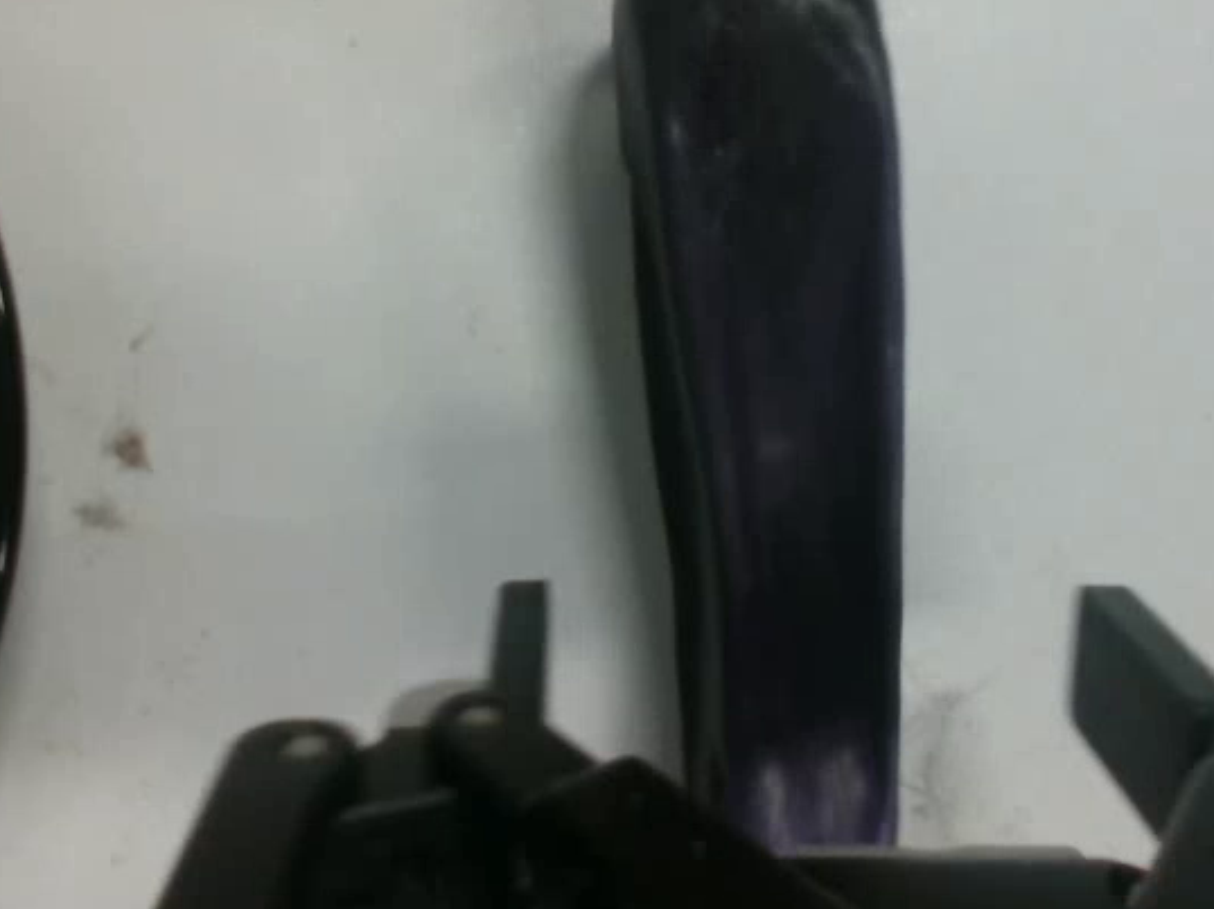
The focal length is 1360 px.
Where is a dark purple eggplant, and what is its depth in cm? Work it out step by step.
Pixel: (757, 118)
Edge pixels: (649, 384), (900, 359)
Size in pixels = √((900 - 649)² + (384 - 359)²) = 252 px
Real size ≈ 4.0 cm
Distance = focal length × real size / size in pixels = 1360 × 4.0 / 252 = 21.6 cm
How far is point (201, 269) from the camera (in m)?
0.230
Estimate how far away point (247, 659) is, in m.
0.224
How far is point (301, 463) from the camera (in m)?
0.228
